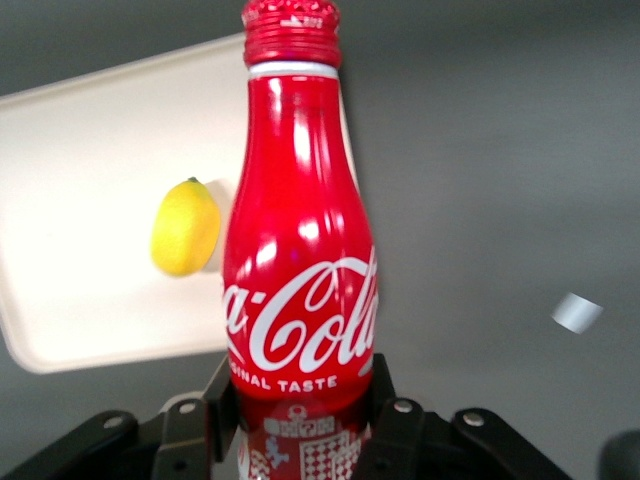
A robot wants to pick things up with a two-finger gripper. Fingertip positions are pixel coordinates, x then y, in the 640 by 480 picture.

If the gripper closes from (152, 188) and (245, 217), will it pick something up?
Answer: Yes

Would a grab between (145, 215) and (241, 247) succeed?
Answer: Yes

